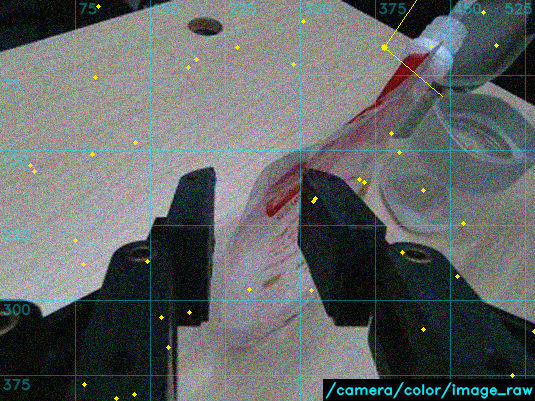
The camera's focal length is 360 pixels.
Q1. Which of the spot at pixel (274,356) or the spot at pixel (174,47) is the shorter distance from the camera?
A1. The spot at pixel (274,356)

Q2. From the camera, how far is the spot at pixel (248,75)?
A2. About 17.6 inches

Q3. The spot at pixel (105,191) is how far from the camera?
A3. About 12.2 inches

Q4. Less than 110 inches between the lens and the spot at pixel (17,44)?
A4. Yes

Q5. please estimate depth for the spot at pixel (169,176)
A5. About 13.1 inches

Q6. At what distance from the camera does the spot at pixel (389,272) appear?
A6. About 3.0 inches

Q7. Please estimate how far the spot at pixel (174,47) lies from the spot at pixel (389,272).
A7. About 18.1 inches

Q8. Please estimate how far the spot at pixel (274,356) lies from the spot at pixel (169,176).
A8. About 7.1 inches

